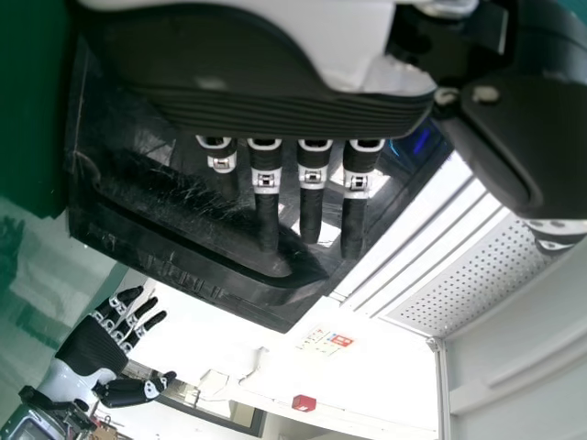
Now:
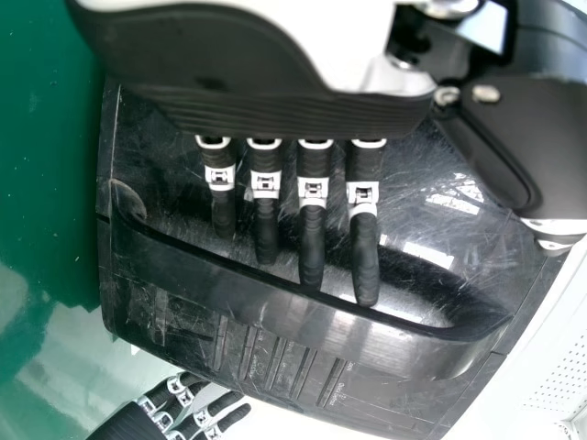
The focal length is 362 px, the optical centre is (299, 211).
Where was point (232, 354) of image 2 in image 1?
[155, 260]
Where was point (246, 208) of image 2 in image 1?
[167, 183]
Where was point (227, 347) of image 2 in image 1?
[153, 256]
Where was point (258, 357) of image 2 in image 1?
[171, 263]
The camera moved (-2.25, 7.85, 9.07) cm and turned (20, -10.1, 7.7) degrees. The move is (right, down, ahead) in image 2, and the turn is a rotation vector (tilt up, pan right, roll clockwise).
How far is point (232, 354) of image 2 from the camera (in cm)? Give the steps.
In image 1: (155, 260)
Lens distortion: too large to triangulate
Depth ≈ 19.0 cm
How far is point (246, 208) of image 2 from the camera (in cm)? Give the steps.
In image 1: (167, 183)
Lens distortion: too large to triangulate
Depth ≈ 15.8 cm
